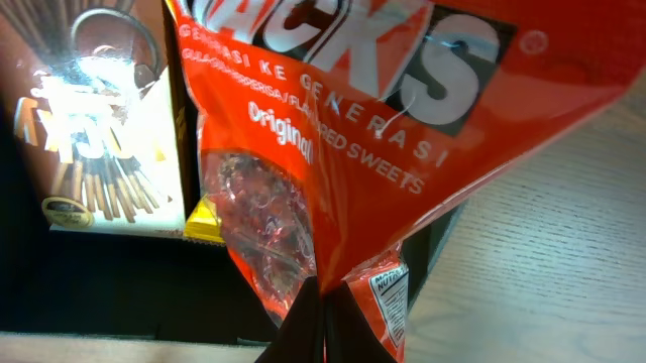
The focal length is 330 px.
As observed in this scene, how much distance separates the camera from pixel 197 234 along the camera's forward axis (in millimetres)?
183

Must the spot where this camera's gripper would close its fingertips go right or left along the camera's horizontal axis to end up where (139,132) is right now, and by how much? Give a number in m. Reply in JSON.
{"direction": "left", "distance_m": 0.082}

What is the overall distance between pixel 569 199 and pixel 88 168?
11.30 inches

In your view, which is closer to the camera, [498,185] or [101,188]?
[101,188]

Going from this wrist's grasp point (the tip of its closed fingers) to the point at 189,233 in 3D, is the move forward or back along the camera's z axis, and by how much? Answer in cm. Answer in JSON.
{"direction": "forward", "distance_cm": 8.9}

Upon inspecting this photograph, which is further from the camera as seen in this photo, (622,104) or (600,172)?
(600,172)

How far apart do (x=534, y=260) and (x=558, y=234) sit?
2.9 centimetres

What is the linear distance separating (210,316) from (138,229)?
6.3 cm

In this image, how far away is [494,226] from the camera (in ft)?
0.754

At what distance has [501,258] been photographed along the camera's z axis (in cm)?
25.0

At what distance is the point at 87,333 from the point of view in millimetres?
151

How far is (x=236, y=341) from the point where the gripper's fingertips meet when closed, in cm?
9.5

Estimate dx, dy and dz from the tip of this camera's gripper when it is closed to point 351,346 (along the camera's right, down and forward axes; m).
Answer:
(0.006, -0.004, -0.035)

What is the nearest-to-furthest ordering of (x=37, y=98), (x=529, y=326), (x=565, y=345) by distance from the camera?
(x=37, y=98)
(x=529, y=326)
(x=565, y=345)

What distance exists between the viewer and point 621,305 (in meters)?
0.288

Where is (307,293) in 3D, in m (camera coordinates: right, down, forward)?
(-0.003, 0.028, 0.081)

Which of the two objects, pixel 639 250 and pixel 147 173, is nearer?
pixel 147 173

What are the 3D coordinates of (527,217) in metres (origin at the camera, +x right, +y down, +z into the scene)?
(0.144, 0.026, 0.226)

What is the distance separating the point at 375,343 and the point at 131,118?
139mm

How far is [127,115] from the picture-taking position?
144mm

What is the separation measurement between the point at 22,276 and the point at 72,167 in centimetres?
6.2

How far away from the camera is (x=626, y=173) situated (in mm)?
206

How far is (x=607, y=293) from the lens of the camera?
27.9 cm

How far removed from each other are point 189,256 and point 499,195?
0.200 m

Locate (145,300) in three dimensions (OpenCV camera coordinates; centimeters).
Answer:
(-9.0, 6.3, 16.8)

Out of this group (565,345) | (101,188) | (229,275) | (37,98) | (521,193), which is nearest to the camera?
(37,98)

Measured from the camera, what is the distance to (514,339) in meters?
0.318
